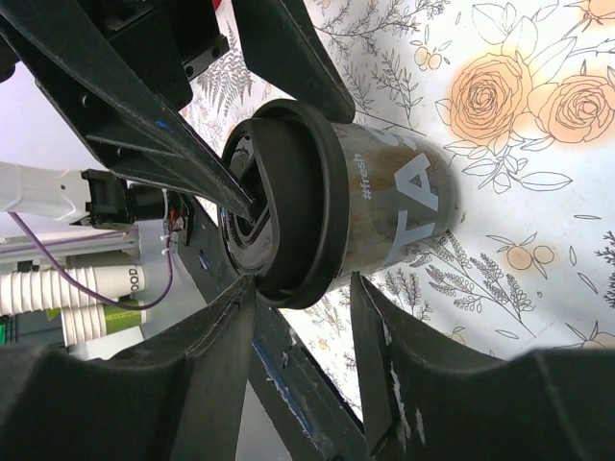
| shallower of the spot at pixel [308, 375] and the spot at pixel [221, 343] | the spot at pixel [221, 343] |
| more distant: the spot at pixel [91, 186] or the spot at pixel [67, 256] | the spot at pixel [67, 256] |
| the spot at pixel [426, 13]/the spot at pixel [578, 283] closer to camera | the spot at pixel [578, 283] |
